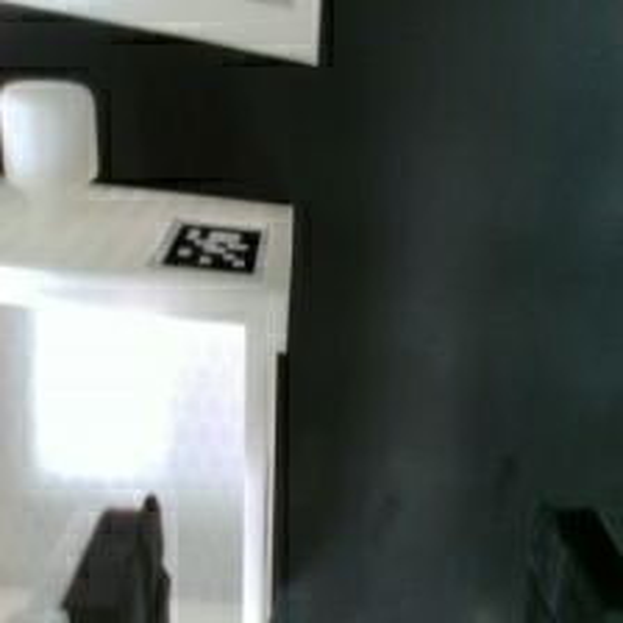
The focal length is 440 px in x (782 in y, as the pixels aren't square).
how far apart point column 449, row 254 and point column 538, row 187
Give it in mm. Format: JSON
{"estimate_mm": 27}
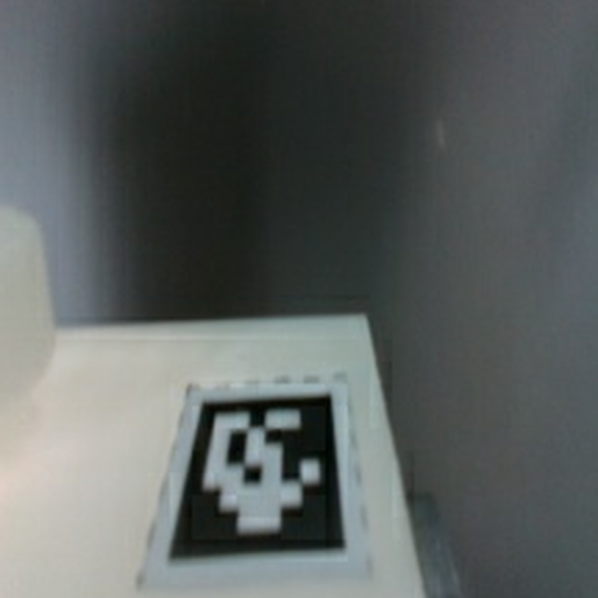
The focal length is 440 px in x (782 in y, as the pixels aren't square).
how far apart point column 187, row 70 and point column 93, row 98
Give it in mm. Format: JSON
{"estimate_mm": 26}
